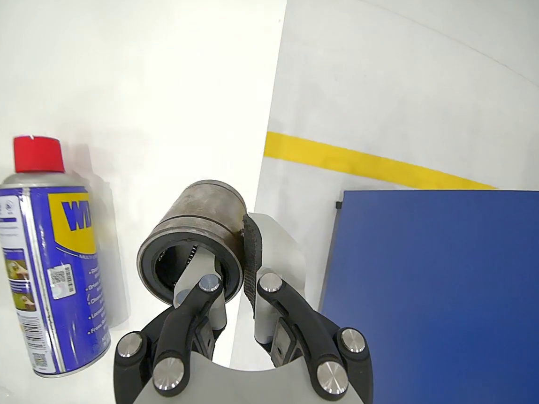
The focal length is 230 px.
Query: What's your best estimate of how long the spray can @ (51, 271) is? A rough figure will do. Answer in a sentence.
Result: Measured end to end, the spray can @ (51, 271) is approximately 186 mm.
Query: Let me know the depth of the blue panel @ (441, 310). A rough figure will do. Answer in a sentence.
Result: Relative to the camera, the blue panel @ (441, 310) sits at a depth of 459 mm.
